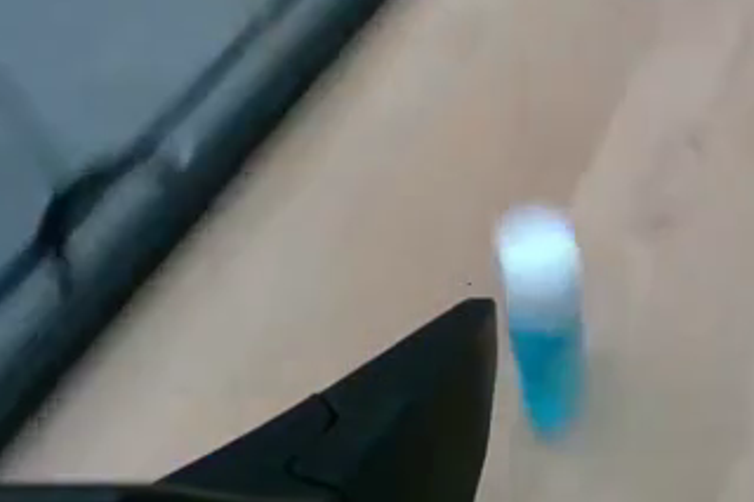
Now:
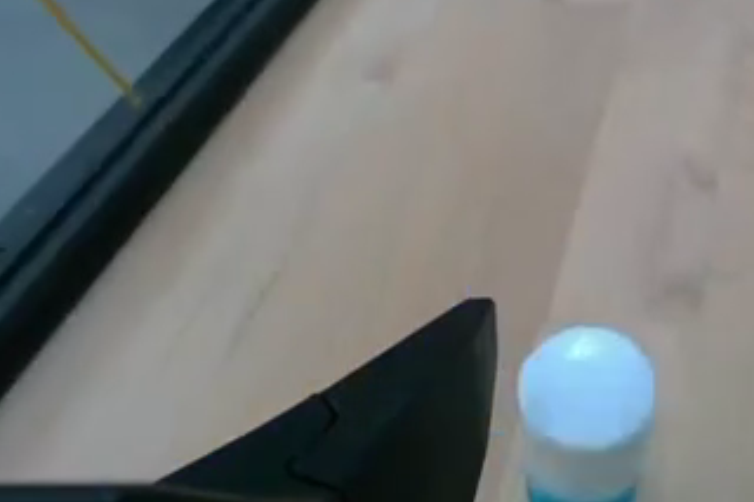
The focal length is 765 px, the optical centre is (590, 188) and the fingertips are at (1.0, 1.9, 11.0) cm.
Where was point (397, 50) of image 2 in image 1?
[473, 25]
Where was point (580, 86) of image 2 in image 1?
[612, 63]
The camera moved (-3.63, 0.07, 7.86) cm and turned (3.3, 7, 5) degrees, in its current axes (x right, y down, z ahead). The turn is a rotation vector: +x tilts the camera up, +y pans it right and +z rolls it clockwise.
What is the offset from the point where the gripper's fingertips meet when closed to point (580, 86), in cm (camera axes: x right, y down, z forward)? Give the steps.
In image 1: (612, 63)
Lens distortion: small
Corrected for the turn = (612, 63) rotated by (-3.3, -7, -5) degrees = (510, 110)
Disparity in x = 510 − 580 = -70 px
Pixels from centre = 510 − 590 = -80 px
Depth = (focal length × move right − pixels from centre × move ahead) / disparity = (765 × (-3.63) − (-80) × 7.86) / (-70) = (-2776.95 − (-628.8)) / (-70) = -2148.15 / (-70) = 30.7 cm
Right of the camera = (x − centre x) × depth / focal length = (580 − 590) × 30.7 / 765 = -0.4 cm
Down from the camera = (y − centre y) × depth / focal length = (86 − 188) × 30.7 / 765 = -4.1 cm
From the fingertips = (right, down, depth) − fingertips = (-0.4, -4.1, 30.7) − (1.0, 1.9, 11.0) = (-1.4, -6.0, 19.7) cm
Would closing now pinch that exact spot? no
